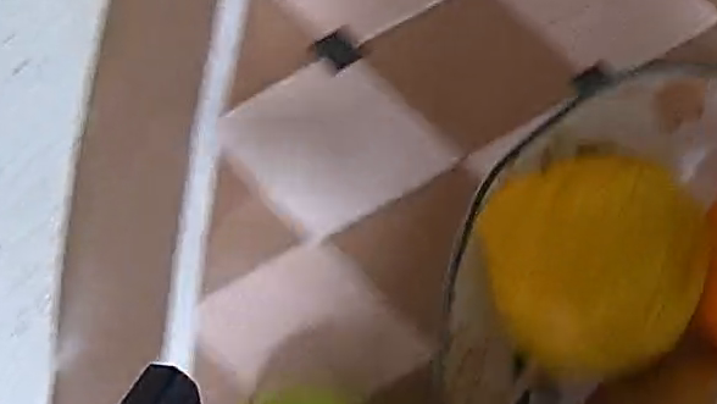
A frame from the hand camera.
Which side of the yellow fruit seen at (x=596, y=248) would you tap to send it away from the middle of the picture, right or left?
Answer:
left
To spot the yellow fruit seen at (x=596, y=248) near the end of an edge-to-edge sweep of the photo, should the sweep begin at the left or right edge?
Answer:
left
